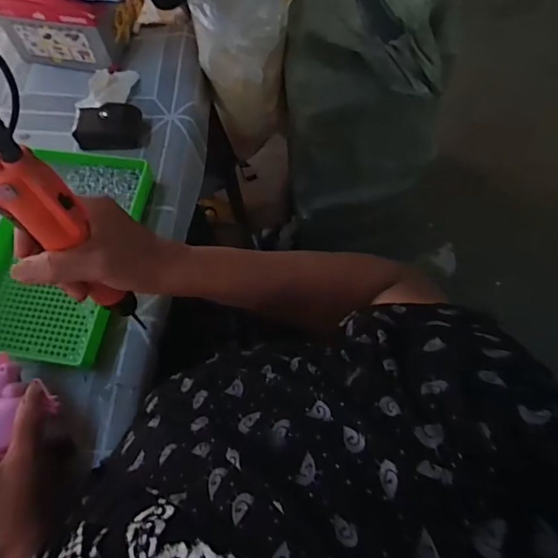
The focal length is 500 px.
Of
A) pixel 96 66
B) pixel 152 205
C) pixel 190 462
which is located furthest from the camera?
pixel 96 66

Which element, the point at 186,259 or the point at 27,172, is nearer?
the point at 27,172

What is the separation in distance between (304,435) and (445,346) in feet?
0.28

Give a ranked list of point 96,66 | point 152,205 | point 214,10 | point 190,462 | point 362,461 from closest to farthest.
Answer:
point 362,461 → point 190,462 → point 214,10 → point 152,205 → point 96,66

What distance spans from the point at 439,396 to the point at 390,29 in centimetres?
58.7

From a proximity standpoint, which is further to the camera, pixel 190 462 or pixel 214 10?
pixel 214 10

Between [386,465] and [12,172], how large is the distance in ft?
0.85

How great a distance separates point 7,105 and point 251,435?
0.62 meters

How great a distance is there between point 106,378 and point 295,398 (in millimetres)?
313

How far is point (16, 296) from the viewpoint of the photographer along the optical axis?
21.30 inches

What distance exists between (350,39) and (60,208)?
0.47 metres

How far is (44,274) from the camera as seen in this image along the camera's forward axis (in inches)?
13.44

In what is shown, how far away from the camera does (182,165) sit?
61.8 cm

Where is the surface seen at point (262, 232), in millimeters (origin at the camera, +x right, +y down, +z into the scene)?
(-40, -119, 1245)

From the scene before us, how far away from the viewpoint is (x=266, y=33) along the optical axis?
0.55m

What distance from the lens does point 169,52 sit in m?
0.66

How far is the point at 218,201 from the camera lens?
1.27 m

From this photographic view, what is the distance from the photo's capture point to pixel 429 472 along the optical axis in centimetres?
19.2

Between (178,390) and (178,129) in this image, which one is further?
(178,129)

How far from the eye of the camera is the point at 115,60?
66.0cm

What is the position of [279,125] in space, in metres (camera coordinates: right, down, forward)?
(0.002, -0.235, 0.749)

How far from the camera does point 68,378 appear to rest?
516 mm

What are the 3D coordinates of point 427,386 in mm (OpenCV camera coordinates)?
(68, 49, 228)
